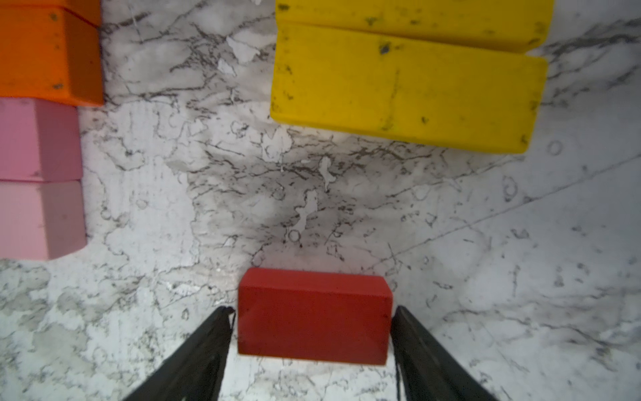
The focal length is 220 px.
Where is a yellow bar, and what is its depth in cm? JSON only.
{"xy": [388, 87], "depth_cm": 7.7}
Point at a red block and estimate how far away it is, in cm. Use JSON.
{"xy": [319, 316], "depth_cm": 8.9}
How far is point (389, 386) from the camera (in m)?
0.107
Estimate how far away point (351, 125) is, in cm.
7.9
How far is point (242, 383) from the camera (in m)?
0.111
